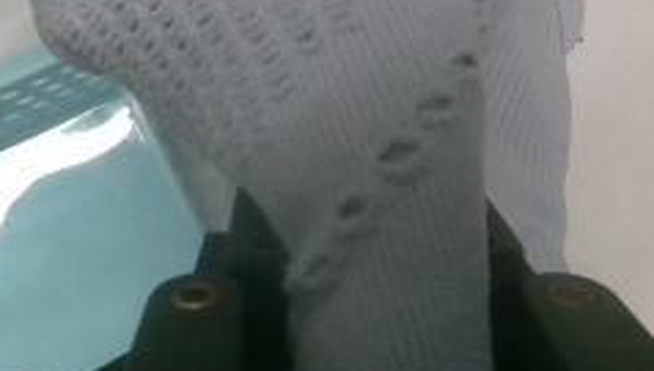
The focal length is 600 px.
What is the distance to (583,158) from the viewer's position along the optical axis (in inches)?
13.99

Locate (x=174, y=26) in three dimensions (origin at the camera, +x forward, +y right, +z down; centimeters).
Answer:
(7.4, -1.9, -2.0)

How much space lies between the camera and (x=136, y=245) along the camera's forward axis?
330mm

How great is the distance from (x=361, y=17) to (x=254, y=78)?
0.049ft

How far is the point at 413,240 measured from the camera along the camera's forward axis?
7.3 cm

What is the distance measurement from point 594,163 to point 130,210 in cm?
26.8

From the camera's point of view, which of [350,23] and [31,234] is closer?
[350,23]

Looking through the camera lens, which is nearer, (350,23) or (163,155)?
(350,23)

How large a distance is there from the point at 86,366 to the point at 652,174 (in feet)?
1.134

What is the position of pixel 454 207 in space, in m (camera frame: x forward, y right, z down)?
(0.073, 0.015, 0.003)

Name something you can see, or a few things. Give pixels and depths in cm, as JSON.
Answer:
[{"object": "cloth", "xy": [328, 42], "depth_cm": 7.2}]

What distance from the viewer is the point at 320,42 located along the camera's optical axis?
7.2 cm

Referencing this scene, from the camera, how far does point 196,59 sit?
2.93 inches

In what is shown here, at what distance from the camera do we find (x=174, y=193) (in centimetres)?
33.0

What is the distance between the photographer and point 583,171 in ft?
1.168

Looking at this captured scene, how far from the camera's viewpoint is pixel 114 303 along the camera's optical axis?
331 mm

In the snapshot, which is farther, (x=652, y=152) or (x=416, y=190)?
(x=652, y=152)
